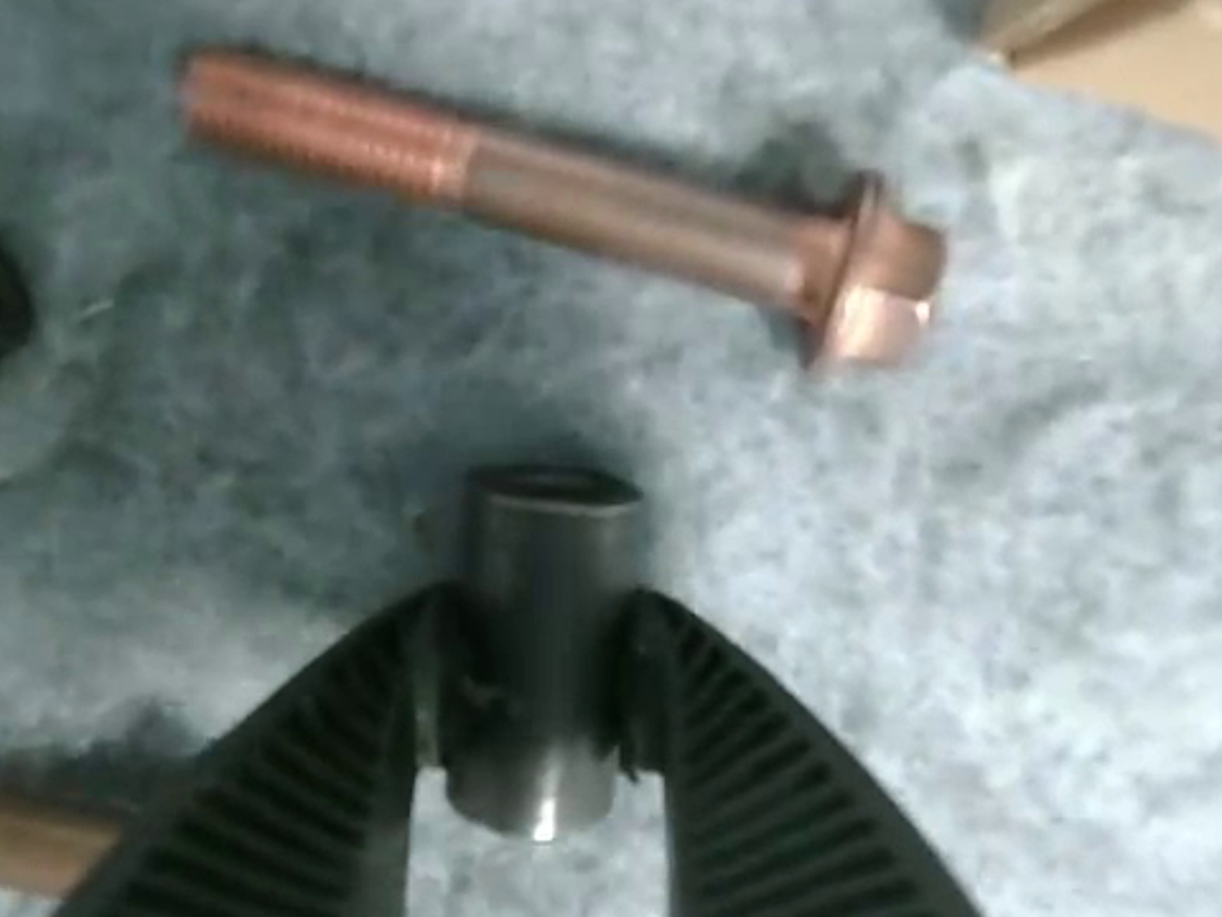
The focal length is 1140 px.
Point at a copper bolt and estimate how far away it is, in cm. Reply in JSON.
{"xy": [561, 212], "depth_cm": 10.7}
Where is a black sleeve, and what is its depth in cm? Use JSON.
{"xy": [548, 533], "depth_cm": 10.4}
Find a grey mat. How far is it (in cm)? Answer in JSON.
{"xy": [1185, 564], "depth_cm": 11.8}
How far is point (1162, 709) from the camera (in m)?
0.120
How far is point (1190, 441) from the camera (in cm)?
11.6
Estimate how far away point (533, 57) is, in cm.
11.2
